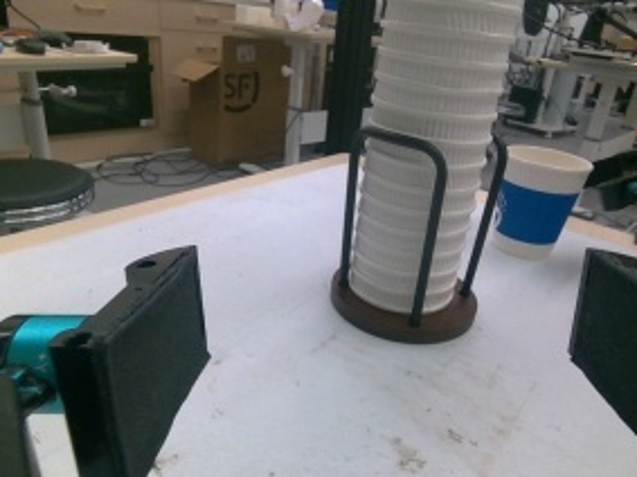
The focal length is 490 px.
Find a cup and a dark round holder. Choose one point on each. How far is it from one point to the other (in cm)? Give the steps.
Cup: at (548, 174), depth ≈ 42.0 cm
Dark round holder: at (435, 327), depth ≈ 32.2 cm
Offset across the image ≈ 16.6 cm
Depth offset = 42.0 − 32.2 = 9.8 cm
Straight-line distance = √(offset across the image² + depth offset²) = √(16.6² + 9.8²) = 19.3 cm
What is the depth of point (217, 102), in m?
2.453
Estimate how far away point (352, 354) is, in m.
0.304
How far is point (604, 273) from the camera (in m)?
0.094
